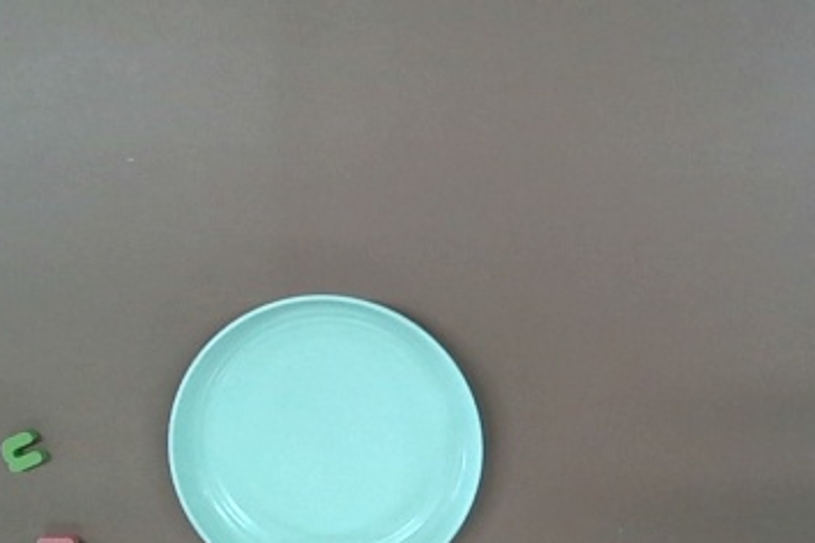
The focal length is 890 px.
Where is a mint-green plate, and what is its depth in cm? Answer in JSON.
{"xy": [325, 426], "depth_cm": 58.2}
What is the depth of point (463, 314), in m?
0.574
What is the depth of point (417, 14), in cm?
54.7
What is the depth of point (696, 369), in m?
0.578
